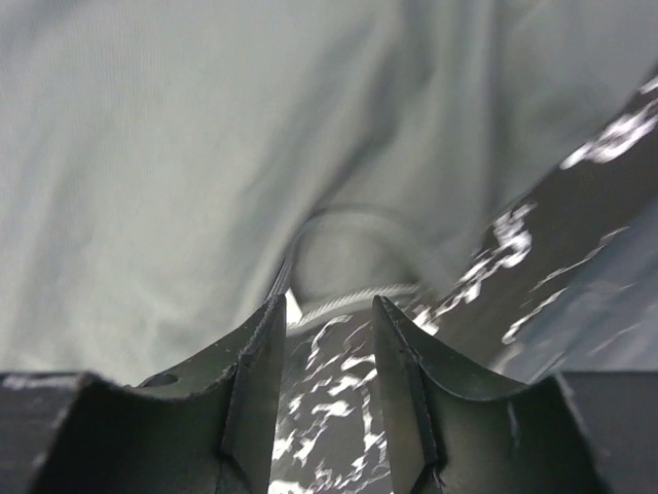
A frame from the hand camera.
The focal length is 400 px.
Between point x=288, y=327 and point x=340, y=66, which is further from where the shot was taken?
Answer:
point x=288, y=327
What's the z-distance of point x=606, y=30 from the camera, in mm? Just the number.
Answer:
174
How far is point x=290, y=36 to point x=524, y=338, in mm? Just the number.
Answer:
202
